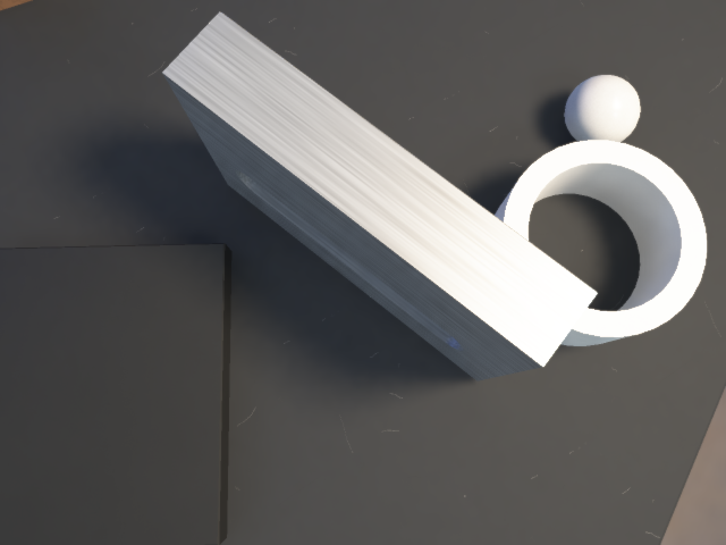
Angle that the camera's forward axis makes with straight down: 12 deg
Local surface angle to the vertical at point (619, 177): 0 deg
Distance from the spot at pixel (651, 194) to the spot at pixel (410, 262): 16.9 cm
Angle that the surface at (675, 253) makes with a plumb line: 1 deg
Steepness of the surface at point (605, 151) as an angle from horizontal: 0 deg
